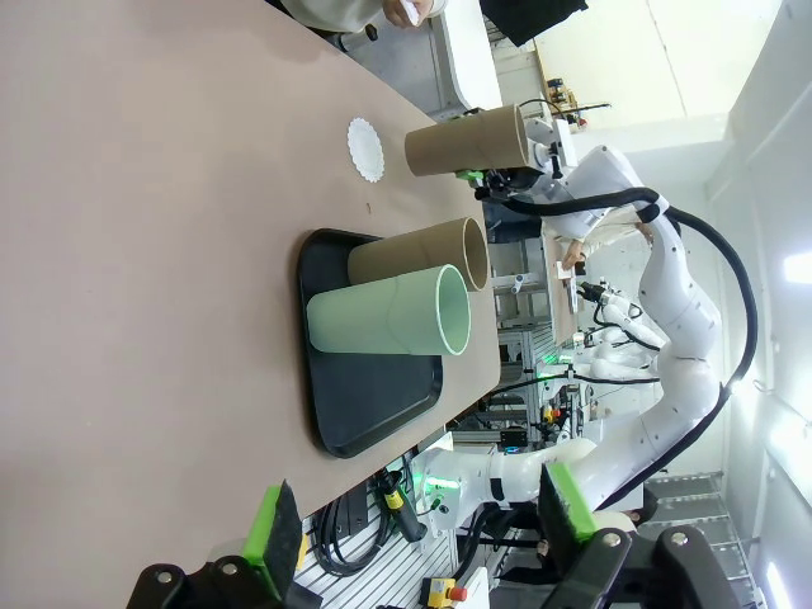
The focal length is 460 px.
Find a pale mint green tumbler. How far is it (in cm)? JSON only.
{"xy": [415, 314], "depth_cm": 40.7}
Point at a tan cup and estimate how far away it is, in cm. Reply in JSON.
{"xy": [454, 241], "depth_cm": 48.5}
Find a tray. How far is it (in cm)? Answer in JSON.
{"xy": [364, 396], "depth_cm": 57.2}
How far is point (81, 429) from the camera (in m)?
0.250
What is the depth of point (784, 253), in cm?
244.8
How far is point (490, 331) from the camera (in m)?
1.088
